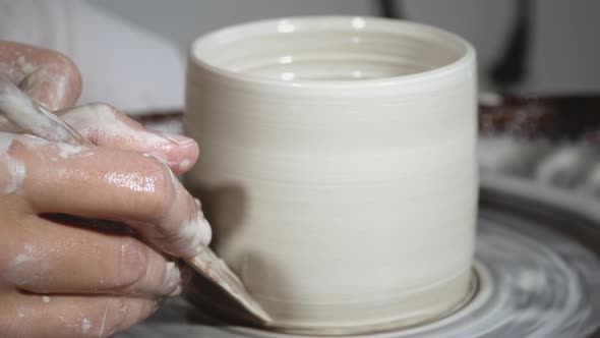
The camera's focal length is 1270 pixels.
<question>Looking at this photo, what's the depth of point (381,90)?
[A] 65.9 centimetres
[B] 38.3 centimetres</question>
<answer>[B]</answer>
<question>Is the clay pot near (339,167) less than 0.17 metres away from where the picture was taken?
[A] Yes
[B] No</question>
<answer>[B]</answer>
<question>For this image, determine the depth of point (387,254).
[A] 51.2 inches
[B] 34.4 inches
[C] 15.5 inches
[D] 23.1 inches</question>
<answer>[C]</answer>
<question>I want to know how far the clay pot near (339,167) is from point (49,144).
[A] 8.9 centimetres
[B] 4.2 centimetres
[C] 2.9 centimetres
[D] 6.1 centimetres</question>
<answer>[A]</answer>
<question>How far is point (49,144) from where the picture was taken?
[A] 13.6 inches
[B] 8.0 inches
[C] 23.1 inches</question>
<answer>[A]</answer>
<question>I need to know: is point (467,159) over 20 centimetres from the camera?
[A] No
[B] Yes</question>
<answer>[B]</answer>
